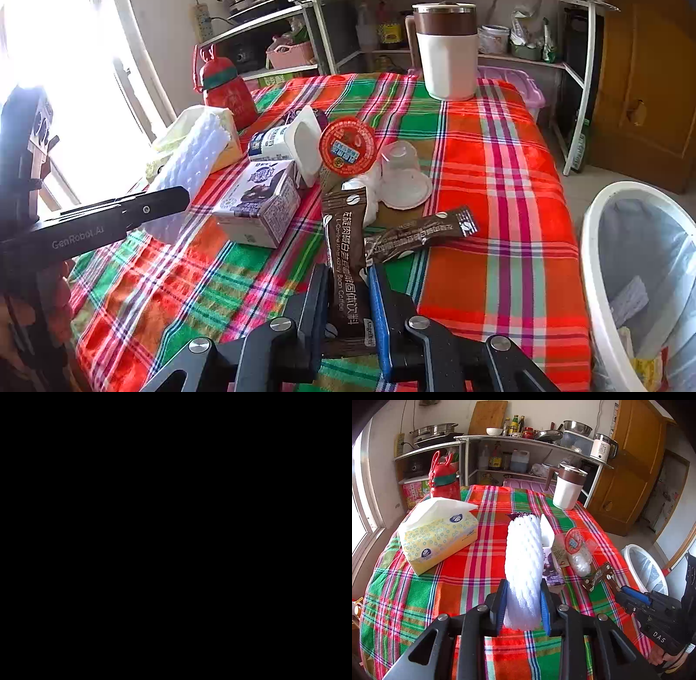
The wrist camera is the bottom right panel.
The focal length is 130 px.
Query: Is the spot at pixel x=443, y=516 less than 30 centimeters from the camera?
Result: yes
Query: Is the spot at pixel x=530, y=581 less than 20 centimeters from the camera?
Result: yes
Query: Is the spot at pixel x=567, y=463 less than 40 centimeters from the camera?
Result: no
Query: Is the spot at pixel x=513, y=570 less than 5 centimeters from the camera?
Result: no
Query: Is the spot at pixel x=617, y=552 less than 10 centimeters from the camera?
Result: no
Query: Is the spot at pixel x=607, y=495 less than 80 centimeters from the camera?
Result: no
